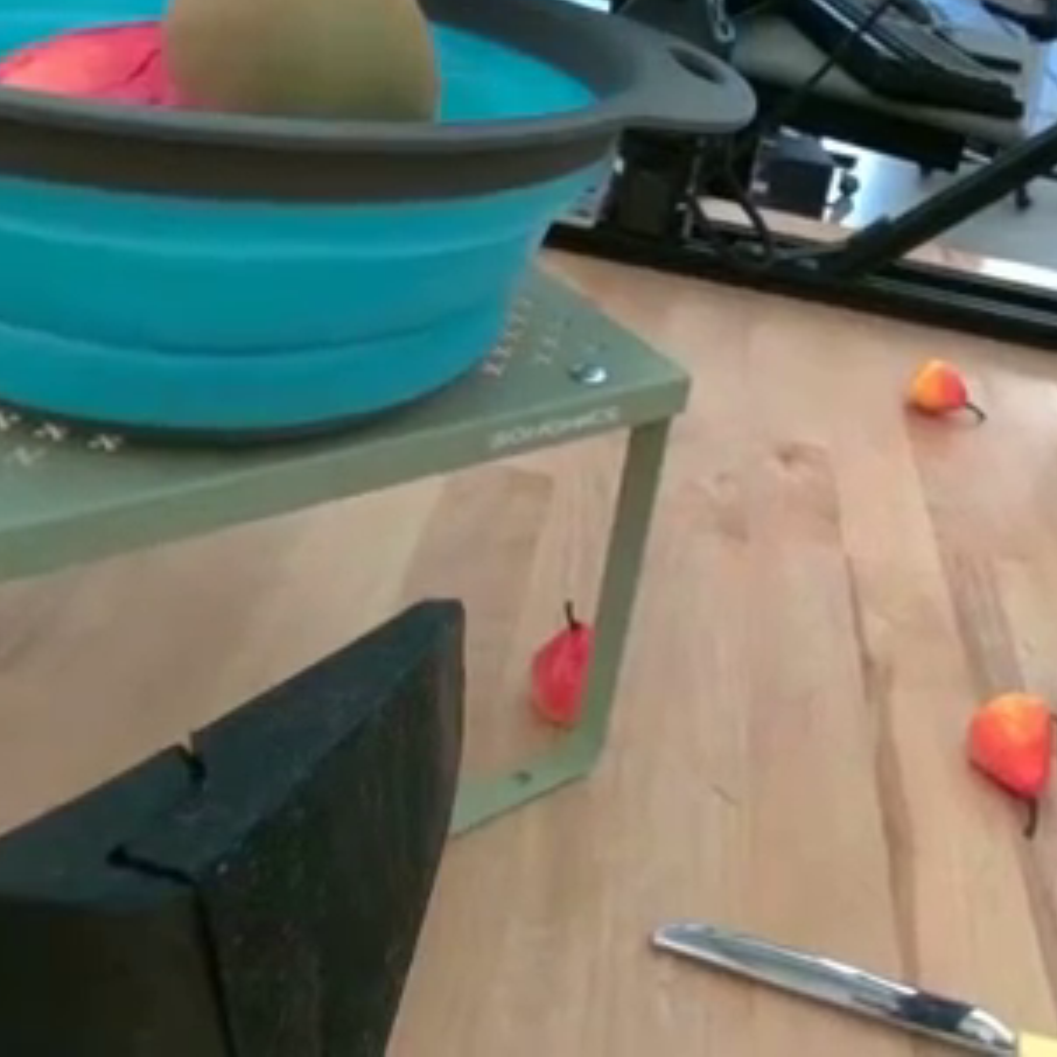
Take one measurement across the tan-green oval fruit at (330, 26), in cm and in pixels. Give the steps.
True span: about 5.3 cm
Edges: (166, 20), (428, 31)
Span in the image = sqrt((428 - 166)^2 + (31 - 20)^2) = 262 px
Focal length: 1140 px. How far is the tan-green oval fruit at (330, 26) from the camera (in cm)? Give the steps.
Distance from the camera = focal length * true span / span in the image = 1140 * 5.3 / 262 = 23.1 cm
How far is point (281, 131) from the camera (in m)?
0.17
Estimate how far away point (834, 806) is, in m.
0.39
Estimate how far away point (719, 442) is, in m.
0.59
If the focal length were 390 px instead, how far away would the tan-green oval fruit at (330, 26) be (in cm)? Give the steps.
Distance from the camera = focal length * true span / span in the image = 390 * 5.3 / 262 = 7.9 cm
